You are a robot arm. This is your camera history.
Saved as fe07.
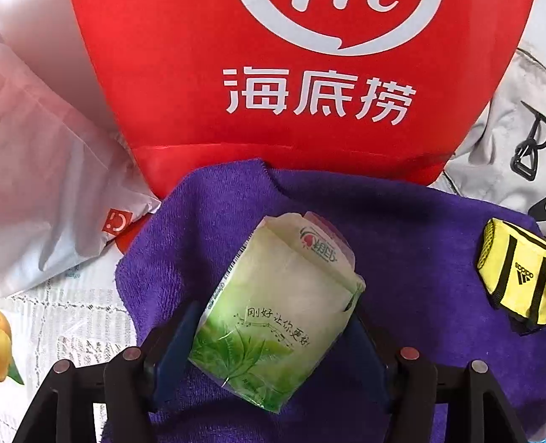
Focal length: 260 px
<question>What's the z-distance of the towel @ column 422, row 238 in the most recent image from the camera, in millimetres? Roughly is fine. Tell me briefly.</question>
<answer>Its depth is about 175 mm.</answer>
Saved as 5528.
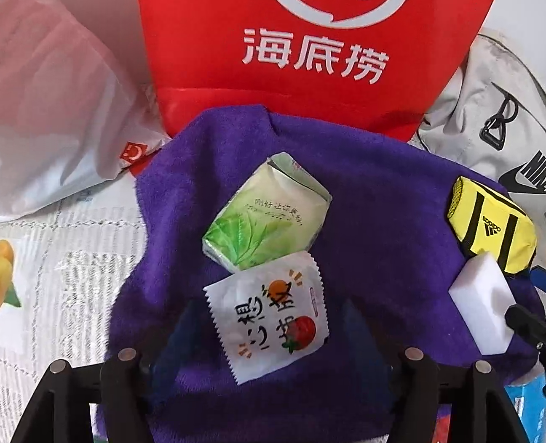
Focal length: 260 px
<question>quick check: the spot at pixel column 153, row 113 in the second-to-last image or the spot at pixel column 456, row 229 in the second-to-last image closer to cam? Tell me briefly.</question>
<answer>Going with the spot at pixel column 153, row 113 in the second-to-last image.</answer>
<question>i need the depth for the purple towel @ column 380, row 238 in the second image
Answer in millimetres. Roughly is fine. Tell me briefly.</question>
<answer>The purple towel @ column 380, row 238 in the second image sits about 187 mm away.</answer>
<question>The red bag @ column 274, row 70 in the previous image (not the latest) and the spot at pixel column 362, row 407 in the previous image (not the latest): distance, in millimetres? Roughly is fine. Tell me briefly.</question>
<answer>Looks like 183 mm.</answer>
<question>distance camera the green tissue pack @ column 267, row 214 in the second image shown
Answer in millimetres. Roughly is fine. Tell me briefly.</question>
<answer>About 148 mm from the camera.</answer>
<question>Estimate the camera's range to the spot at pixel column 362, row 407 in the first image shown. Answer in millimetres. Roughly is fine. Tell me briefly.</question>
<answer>Roughly 116 mm.</answer>
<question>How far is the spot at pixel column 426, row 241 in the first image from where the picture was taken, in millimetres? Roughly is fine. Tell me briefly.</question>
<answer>Approximately 174 mm.</answer>
